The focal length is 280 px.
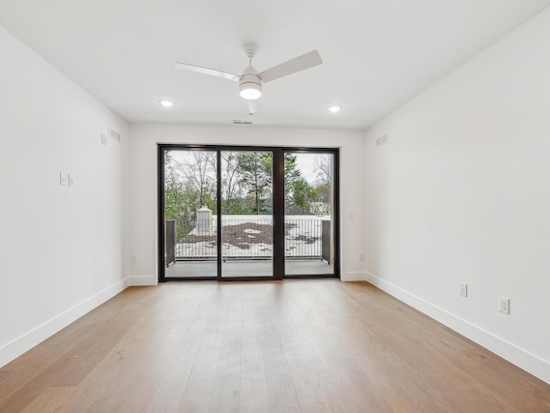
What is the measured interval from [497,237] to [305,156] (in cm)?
291

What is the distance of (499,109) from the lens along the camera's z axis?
7.53ft

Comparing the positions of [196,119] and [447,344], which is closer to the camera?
[447,344]

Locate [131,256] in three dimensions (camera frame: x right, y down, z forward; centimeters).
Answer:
(-215, 75, 415)

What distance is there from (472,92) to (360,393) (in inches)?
102

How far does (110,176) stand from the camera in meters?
3.61

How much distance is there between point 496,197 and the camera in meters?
2.32

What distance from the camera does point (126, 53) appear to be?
7.66 feet

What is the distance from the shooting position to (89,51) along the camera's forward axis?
2.31 meters

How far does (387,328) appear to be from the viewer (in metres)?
2.74

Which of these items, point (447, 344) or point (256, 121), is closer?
point (447, 344)

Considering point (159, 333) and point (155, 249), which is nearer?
point (159, 333)

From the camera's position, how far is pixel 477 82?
248 cm

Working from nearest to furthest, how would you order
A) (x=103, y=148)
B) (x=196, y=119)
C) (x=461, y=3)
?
(x=461, y=3) → (x=103, y=148) → (x=196, y=119)

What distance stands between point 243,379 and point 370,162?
3.61 meters

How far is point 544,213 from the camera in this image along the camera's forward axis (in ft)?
6.45

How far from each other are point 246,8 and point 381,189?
3070mm

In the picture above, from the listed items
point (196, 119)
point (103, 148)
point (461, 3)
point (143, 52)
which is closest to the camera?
point (461, 3)

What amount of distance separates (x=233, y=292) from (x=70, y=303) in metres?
1.85

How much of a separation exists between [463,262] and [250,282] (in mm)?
2799

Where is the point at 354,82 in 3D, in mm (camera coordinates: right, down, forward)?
(815, -1280, 2953)

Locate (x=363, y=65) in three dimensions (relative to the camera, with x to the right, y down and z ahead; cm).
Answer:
(80, -128, 260)

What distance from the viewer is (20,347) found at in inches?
83.2
